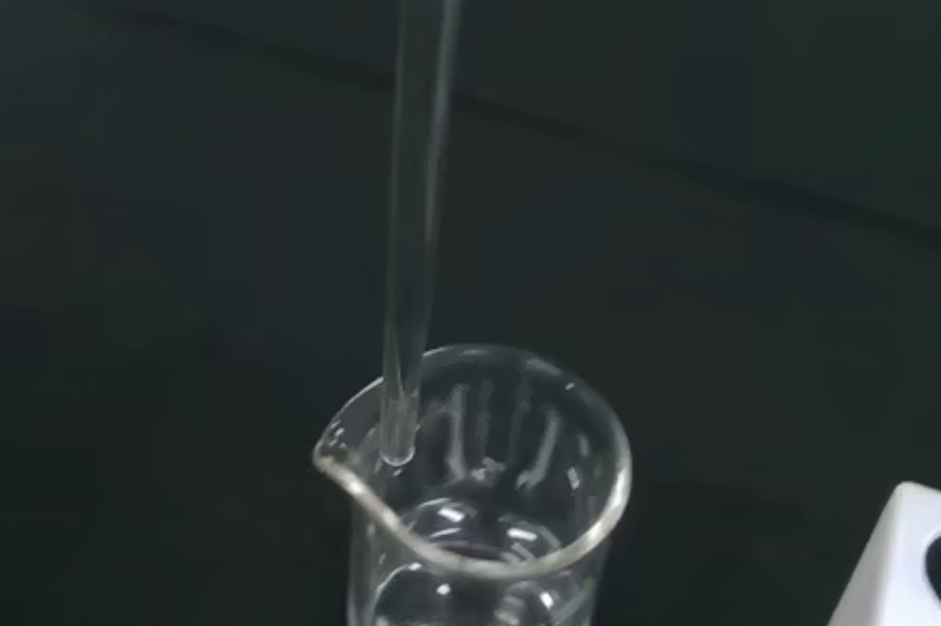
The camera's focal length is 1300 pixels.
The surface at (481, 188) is 0mm above the table.
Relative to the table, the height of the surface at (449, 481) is 53mm.
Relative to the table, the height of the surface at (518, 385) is 91mm.
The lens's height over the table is 350mm.
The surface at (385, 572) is 75mm above the table.
